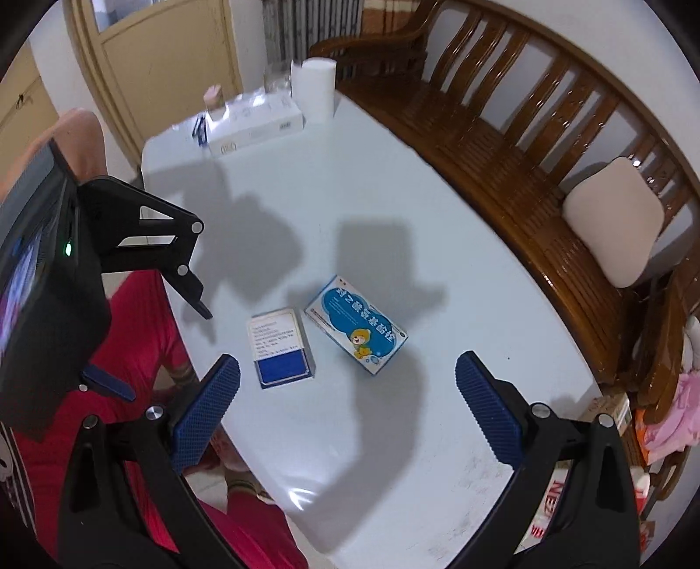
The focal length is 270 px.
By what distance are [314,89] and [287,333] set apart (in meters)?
0.43

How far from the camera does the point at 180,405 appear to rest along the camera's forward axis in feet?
0.23

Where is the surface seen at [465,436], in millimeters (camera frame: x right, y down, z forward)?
(142, 191, 269)

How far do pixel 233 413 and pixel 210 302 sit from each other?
14.5cm

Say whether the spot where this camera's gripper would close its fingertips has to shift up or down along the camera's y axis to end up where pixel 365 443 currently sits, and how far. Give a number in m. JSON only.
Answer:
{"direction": "down", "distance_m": 0.147}

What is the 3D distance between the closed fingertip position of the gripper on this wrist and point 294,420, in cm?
19.9

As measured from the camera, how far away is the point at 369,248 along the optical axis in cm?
36.6

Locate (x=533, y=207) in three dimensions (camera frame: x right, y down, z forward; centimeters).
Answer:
(63.0, -25.2, 74.3)

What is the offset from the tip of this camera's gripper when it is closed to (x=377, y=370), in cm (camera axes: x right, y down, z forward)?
(2.9, 6.2, 15.3)

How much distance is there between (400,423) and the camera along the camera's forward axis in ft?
0.91

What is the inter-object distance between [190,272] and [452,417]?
311mm

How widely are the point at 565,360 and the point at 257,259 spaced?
19.44 inches

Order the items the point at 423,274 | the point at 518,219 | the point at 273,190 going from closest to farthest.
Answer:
1. the point at 423,274
2. the point at 273,190
3. the point at 518,219

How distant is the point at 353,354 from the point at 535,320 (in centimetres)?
28.3

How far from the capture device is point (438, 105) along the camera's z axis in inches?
37.98

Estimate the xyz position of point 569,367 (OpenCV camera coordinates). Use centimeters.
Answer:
(34.9, 13.7, 30.5)

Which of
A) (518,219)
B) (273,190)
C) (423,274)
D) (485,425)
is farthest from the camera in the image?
(518,219)

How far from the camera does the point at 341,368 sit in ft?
0.98

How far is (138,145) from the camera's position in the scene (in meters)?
0.94

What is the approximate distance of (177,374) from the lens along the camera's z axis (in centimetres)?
57.0

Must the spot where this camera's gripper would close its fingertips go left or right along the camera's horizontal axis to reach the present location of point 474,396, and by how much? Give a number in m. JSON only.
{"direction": "right", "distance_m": 0.047}

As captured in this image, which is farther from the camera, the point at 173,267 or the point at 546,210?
the point at 546,210

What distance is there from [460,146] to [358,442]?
96.8cm

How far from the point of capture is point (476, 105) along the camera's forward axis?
0.93m

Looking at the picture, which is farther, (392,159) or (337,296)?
(392,159)

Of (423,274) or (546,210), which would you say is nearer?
(423,274)

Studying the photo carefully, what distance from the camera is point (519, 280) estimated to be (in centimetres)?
36.2
